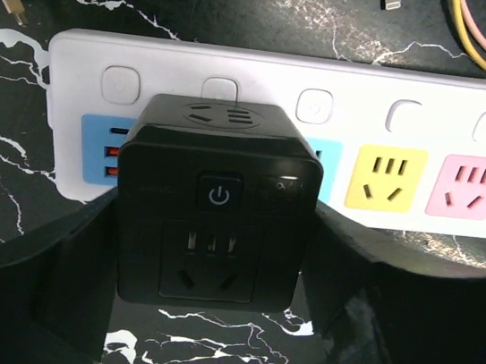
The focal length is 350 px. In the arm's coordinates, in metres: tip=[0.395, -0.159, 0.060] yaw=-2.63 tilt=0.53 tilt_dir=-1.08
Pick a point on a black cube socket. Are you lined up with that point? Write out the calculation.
Black cube socket: pixel (220, 176)
Spot straight below the gripper: (212, 197)
Error right in the picture ≈ 0.002 m
Error up in the picture ≈ 0.028 m
Picture right, in the arm's axes = (cos(yaw), sin(yaw)) = (cos(-2.63), sin(-2.63)) = (-0.872, -0.490)
Picture up, in the arm's axes = (-sin(yaw), cos(yaw)) = (0.490, -0.872)
Move = error right × picture right + error up × picture up = 0.002 × (-0.872, -0.490) + 0.028 × (0.490, -0.872) = (0.012, -0.025) m
New position = tip + move = (0.395, -0.159) + (0.012, -0.025) = (0.407, -0.184) m
Distance to move = √(0.012² + (-0.025)²) = 0.028 m
Lined up (within 0.02 m)? 0.028 ≥ 0.02, so no
